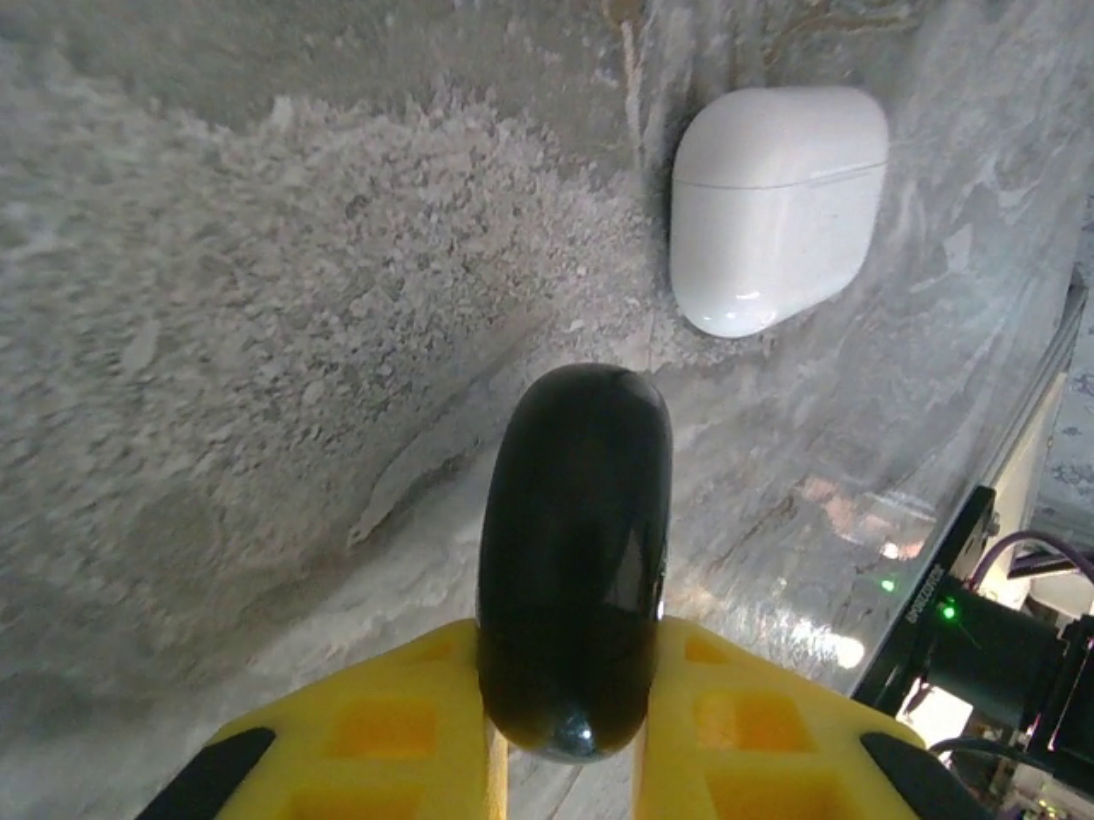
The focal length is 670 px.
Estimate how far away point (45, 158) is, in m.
0.063
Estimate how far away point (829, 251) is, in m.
0.132
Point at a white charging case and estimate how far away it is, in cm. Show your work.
Location: (780, 166)
Opposite edges: (779, 89), (779, 320)
Size in the image = 320 − 89 = 231 px
Actual size ≈ 4.1 cm
Depth = focal length × actual size / size in the image = 670 × 4.1 / 231 = 11.9 cm
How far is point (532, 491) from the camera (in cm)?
6.9
